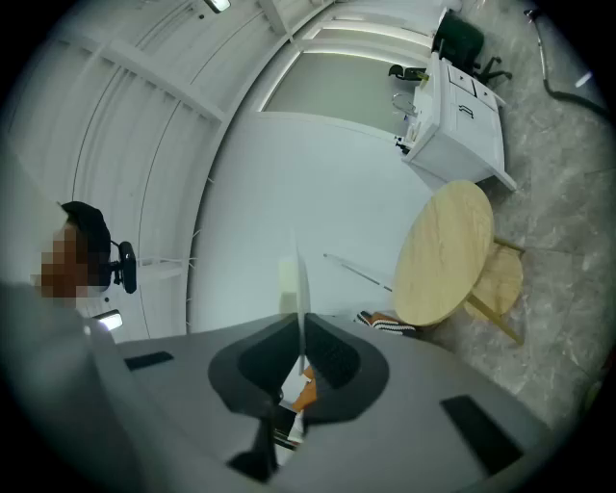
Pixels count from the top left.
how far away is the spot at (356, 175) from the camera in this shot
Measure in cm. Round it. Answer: It's about 108 centimeters away.
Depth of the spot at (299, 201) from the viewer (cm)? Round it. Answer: 122 centimeters, roughly.
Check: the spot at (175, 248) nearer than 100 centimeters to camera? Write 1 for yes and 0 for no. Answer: 0
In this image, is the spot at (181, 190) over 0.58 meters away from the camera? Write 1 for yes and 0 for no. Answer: 1
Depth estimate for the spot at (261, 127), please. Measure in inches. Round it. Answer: Around 50 inches.
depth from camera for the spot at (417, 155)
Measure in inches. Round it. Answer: Roughly 33 inches.
